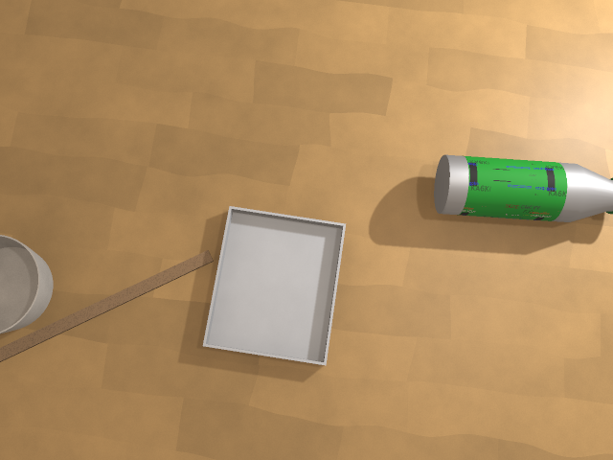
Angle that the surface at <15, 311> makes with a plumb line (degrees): 90
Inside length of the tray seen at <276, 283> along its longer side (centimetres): 11
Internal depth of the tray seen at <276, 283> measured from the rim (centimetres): 1
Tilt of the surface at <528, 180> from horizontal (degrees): 0
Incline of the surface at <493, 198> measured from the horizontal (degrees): 39
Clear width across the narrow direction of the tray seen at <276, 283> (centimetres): 9
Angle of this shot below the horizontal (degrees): 78
